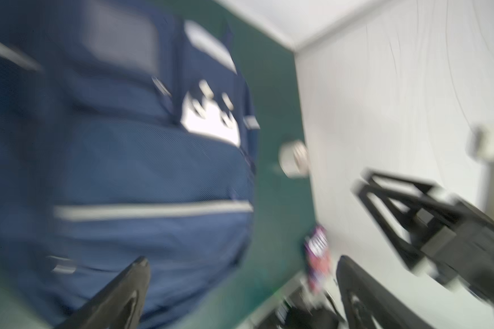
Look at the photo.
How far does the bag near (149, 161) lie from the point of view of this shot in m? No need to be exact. Approximately 0.23 m.
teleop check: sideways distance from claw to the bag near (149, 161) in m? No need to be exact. Close to 0.11 m to the left.
